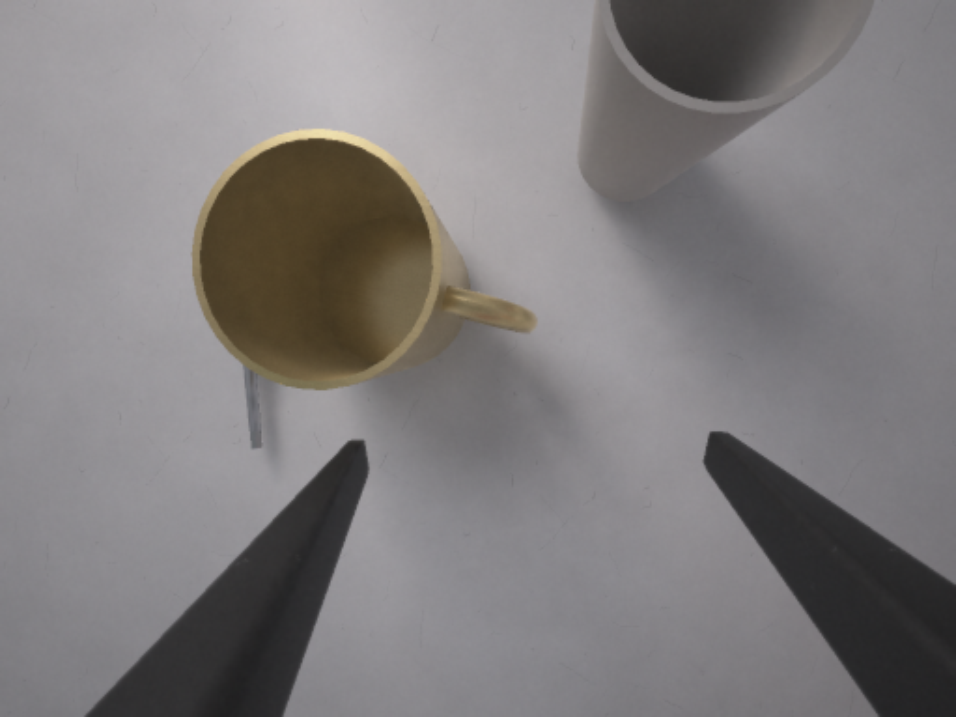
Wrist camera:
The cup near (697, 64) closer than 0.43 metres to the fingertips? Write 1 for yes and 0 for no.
1
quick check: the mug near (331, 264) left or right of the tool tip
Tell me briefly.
I'm going with left.
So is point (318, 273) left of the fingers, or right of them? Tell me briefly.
The answer is left.
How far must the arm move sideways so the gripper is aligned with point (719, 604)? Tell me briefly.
My estimate is 0.120 metres right.
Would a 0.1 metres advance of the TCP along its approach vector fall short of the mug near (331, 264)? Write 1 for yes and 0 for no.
1
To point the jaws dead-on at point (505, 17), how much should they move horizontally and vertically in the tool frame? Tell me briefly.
Roughly 0.000 metres left and 0.131 metres up.
